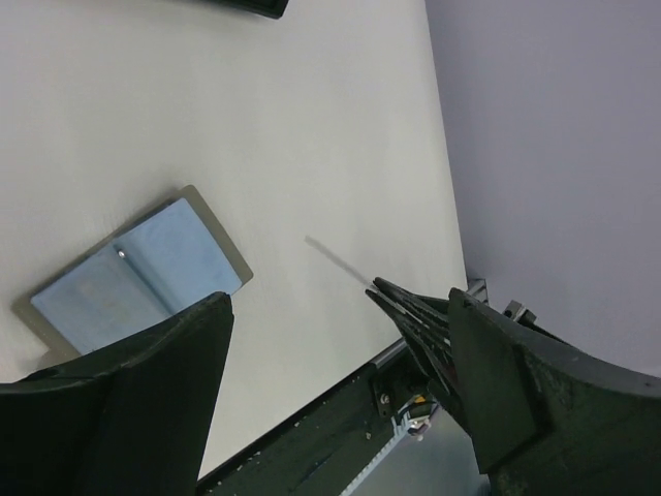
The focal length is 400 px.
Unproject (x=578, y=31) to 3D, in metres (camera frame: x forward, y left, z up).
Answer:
(0.633, -0.386, 0.345)

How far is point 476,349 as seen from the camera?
115 mm

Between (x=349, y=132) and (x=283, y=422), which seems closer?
(x=283, y=422)

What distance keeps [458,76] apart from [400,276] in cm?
42.7

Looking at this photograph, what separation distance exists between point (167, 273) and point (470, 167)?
25.48 inches

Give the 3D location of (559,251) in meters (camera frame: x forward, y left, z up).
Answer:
(0.732, -0.409, -0.005)

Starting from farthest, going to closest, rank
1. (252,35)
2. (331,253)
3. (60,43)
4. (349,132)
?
1. (349,132)
2. (331,253)
3. (252,35)
4. (60,43)

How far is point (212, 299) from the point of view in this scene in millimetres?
132

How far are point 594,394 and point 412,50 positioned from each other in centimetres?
71.6

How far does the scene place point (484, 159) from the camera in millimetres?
778

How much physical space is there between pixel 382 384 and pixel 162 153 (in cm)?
39.9

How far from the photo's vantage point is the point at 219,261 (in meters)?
0.352

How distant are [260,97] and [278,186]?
0.316ft

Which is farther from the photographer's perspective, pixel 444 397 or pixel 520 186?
pixel 520 186

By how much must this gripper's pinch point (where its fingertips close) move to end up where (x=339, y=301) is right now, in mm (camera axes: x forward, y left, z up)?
(359, -3, -47)

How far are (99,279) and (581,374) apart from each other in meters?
0.315

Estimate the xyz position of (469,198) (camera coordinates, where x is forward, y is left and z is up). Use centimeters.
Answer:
(81.7, -27.1, 10.1)

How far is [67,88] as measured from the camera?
0.979 ft

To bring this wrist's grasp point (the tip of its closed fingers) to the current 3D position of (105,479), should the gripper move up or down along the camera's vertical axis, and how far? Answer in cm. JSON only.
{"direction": "down", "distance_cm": 2.3}

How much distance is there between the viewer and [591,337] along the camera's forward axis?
2.400 feet

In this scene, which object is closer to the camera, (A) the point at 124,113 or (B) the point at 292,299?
(A) the point at 124,113

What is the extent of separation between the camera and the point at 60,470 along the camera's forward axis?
0.062 meters

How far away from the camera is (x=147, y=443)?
3.30 inches

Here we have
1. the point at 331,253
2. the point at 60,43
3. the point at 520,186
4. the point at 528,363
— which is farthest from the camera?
the point at 520,186

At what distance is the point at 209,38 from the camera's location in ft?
1.277

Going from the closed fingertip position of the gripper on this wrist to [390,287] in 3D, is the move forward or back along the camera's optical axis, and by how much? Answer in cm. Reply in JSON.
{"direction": "forward", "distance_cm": 6.7}

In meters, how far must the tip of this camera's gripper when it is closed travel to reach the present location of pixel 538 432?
0.082
